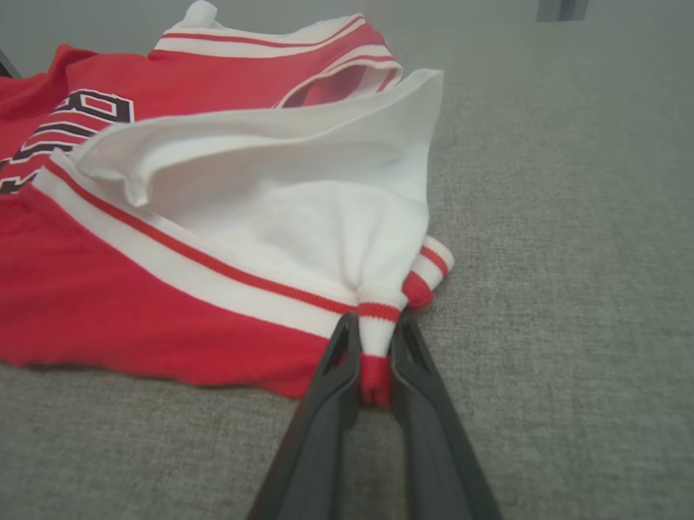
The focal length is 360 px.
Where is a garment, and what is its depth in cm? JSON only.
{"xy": [192, 240], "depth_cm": 11.7}
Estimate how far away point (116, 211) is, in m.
0.120
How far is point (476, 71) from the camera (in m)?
0.199
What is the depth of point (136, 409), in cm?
10.2
